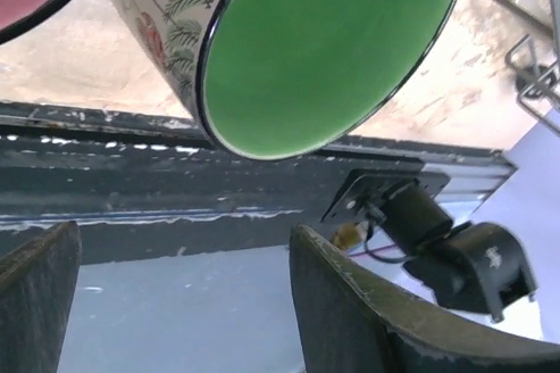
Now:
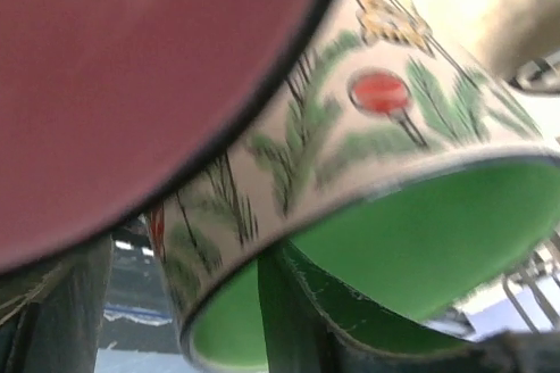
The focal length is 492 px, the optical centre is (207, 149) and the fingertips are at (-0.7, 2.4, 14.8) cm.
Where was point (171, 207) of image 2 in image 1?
[159, 20]
